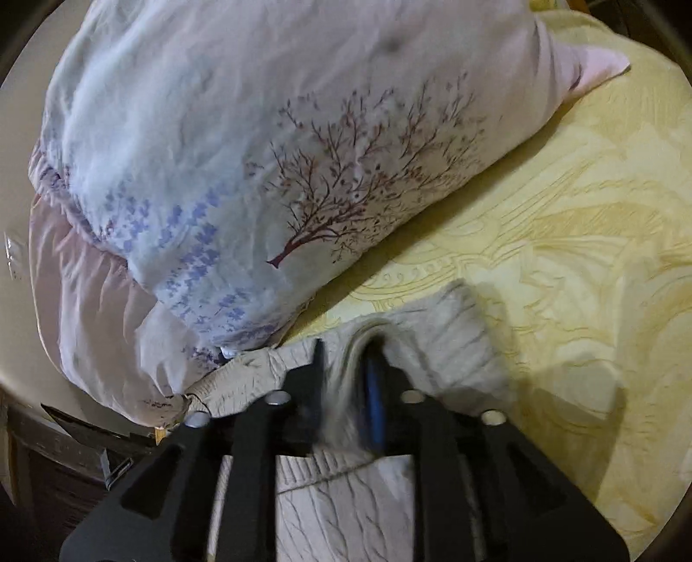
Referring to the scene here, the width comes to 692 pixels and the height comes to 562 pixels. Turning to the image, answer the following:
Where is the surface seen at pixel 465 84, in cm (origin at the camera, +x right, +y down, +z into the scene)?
(5.4, -8.9, 8.5)

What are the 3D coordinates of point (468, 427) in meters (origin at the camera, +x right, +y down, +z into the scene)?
(0.038, 0.044, 0.065)

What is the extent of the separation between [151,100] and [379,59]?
11.3 cm

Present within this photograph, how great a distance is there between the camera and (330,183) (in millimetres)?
119

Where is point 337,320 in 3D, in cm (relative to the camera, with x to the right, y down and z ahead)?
(-0.5, 2.7, 18.5)

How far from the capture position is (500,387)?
0.088 m

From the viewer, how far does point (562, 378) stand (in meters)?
0.076

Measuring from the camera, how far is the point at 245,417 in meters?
0.068

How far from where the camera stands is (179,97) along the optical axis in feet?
0.275

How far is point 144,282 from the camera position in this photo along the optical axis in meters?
0.175

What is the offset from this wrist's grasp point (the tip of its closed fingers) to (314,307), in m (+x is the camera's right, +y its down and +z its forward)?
(-0.025, -0.017, 0.077)

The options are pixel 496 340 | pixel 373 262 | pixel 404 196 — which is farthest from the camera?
pixel 373 262

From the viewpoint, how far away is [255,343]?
21.3cm

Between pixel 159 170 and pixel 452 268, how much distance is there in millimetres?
170

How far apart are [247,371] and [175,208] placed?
155 mm

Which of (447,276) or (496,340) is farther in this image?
(447,276)

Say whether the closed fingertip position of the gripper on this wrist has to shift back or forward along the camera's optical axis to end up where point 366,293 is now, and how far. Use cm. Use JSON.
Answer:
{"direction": "forward", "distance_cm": 4.6}

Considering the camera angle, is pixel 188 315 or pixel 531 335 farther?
pixel 188 315

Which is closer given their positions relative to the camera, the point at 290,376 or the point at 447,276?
the point at 290,376

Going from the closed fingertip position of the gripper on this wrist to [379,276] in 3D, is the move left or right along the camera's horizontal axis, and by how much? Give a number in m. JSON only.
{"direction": "right", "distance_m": 0.021}

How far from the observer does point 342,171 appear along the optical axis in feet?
0.377

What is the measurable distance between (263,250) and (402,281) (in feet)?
0.275

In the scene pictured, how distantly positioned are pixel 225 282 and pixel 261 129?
0.101 meters

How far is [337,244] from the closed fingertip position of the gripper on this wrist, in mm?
61

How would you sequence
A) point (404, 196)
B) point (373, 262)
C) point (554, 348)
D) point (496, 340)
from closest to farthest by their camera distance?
point (554, 348) < point (496, 340) < point (404, 196) < point (373, 262)

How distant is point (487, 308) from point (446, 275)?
3.1cm

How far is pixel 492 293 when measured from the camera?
4.50 inches
